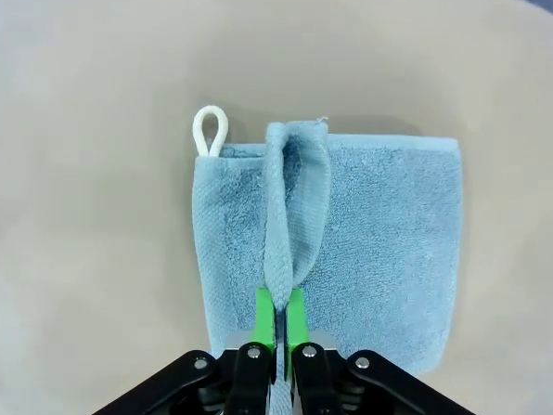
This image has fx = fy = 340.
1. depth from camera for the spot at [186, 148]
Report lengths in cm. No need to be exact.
20
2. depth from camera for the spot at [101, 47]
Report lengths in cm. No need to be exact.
19
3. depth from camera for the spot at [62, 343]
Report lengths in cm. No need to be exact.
21
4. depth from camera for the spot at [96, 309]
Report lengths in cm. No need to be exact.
21
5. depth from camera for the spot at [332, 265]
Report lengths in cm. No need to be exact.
21
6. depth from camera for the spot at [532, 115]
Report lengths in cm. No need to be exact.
23
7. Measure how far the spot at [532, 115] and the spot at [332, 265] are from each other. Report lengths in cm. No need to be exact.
22
